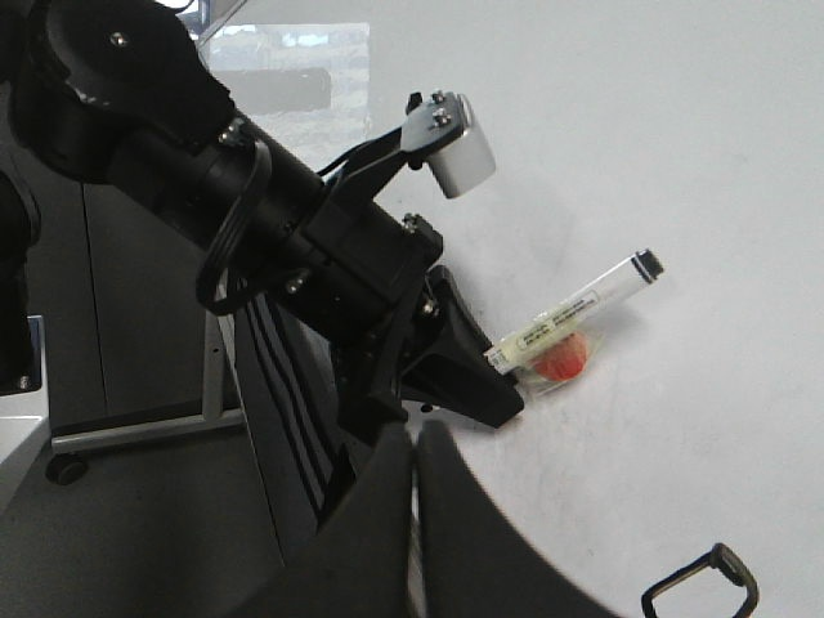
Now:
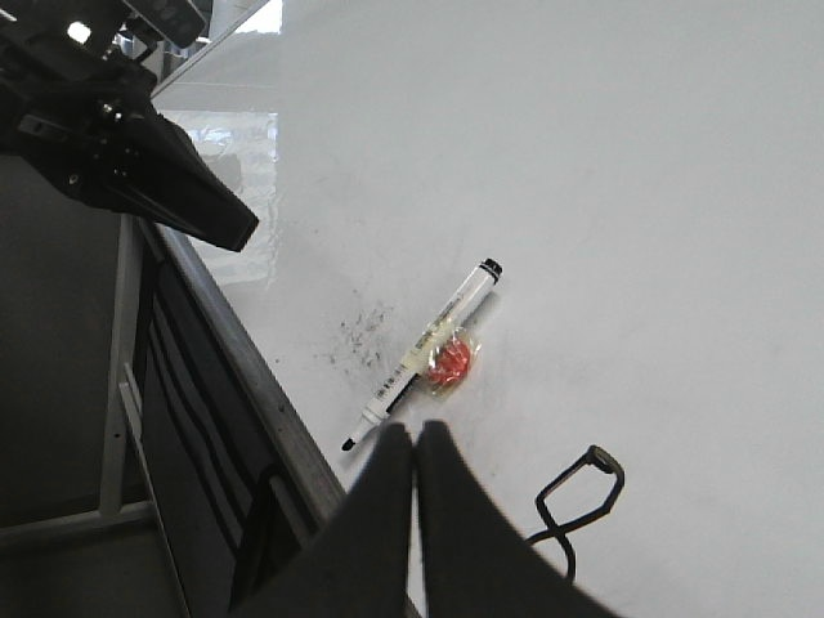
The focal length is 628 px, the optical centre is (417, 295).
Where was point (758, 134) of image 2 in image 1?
out of view
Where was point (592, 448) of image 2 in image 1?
[719, 548]
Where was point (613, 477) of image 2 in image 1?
[743, 591]
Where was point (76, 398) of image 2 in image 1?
[176, 318]
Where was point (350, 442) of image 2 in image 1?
hidden
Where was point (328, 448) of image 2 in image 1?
hidden
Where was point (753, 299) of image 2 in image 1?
out of view
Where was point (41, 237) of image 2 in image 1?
hidden
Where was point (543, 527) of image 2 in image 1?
out of view
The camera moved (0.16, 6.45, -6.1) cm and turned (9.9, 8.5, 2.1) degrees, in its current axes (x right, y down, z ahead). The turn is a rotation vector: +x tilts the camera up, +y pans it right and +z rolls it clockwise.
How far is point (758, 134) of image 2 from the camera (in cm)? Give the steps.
Same point in image 1: out of view, so can't triangulate
Depth by eye ≈ 35.0 cm
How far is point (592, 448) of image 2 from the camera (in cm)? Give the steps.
Same point in image 1: (719, 548)
Lens distortion: small
With the camera's turn undone = (719, 548) rotated by (-9.9, -8.5, -2.1) degrees = (642, 654)
Parallax in y = 654 - 448 = 206 px
Pixels from centre = 654 - 295 = 359 px
Depth = (focal length * move down - pixels from centre * move ahead) / parallax = (628 * 6.45 - 359 * (-6.1)) / 206 = (4050.6 - (-2189.9)) / 206 = 6240.5 / 206 = 30.3 cm
